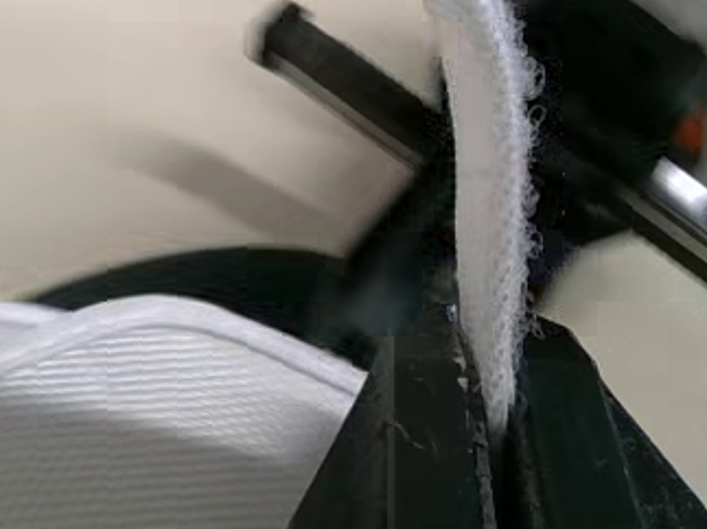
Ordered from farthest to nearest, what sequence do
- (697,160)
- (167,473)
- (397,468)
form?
(697,160) > (167,473) > (397,468)

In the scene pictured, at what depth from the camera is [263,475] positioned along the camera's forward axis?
4.06 inches

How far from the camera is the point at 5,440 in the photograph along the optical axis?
0.11m

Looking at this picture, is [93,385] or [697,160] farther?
[697,160]

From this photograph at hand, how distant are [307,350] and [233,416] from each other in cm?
1.4

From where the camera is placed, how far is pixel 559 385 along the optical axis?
7.2 cm

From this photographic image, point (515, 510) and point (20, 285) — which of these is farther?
point (20, 285)

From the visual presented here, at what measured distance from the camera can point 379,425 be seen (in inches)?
2.71

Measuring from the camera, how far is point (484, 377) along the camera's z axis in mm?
75

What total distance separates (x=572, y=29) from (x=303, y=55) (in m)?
0.06

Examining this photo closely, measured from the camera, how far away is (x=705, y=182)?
0.536 ft

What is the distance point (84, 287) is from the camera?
163mm

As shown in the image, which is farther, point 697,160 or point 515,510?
point 697,160

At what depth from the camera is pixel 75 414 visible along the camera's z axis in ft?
0.35

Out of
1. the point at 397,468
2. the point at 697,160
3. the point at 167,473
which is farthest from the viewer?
the point at 697,160

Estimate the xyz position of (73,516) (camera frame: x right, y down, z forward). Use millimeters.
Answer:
(-32, 29, 101)

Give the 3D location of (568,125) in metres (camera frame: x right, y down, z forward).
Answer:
(0.035, -0.022, 0.137)

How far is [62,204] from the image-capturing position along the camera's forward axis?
185mm

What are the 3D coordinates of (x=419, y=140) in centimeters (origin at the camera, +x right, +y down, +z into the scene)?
(1.3, -2.4, 16.6)

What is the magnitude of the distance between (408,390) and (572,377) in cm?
1.4

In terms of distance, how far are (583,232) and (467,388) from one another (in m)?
0.09

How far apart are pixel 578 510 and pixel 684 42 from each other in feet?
0.34
